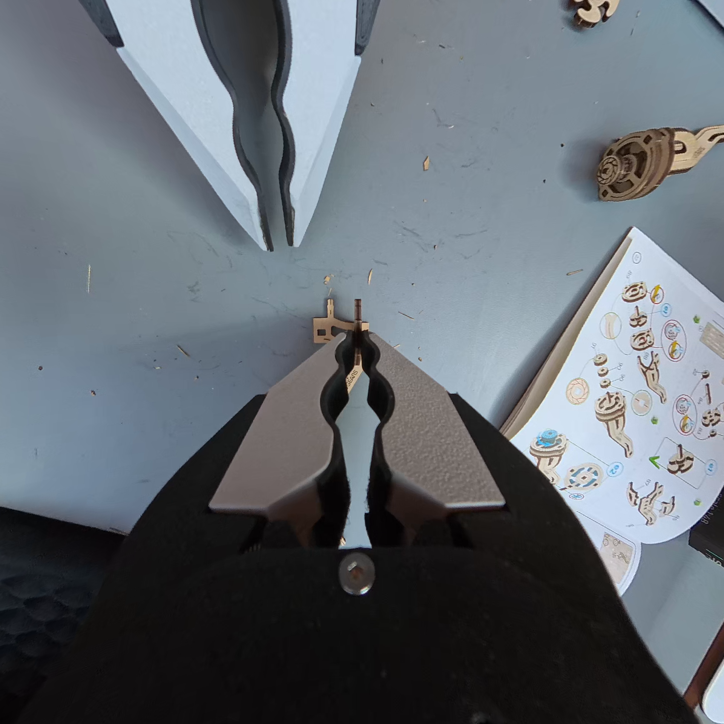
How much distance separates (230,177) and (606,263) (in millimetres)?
197

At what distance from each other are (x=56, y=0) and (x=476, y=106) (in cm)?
18.3

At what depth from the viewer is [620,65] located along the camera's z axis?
0.510ft

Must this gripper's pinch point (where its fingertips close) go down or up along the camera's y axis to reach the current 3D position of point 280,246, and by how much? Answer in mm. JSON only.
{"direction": "up", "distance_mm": 44}

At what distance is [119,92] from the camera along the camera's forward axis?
0.13 meters

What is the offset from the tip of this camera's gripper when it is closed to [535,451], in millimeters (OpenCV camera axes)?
(101, 65, 21)

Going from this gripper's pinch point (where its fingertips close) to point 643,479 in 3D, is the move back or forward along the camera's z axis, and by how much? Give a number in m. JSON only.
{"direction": "forward", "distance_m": 0.028}

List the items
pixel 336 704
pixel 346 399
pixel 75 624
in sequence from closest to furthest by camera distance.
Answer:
pixel 336 704 < pixel 346 399 < pixel 75 624

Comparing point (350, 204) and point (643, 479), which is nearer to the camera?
point (350, 204)

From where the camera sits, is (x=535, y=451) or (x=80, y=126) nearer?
(x=80, y=126)

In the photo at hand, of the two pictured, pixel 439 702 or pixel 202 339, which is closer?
pixel 439 702

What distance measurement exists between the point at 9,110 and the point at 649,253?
316 millimetres

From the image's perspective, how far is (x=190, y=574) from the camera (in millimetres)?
53

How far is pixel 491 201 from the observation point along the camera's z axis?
159mm

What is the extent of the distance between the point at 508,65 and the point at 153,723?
24.0cm

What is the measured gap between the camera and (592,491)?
0.606 ft

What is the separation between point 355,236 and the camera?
15.4 cm

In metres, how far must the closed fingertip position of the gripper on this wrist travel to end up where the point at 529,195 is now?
0.12

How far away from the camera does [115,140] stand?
13.4cm

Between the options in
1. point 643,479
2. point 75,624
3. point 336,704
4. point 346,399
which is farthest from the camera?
point 643,479

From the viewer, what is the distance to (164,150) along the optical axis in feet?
0.45

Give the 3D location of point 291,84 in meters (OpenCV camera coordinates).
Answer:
(-0.020, -0.081, 0.088)

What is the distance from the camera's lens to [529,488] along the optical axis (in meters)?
0.07

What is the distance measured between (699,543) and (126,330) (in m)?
0.37

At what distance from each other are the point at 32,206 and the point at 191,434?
124mm

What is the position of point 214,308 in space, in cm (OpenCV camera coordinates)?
(-7.4, -2.7, 15.1)

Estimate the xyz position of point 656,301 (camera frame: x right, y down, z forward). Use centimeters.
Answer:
(17.1, -3.5, 17.6)
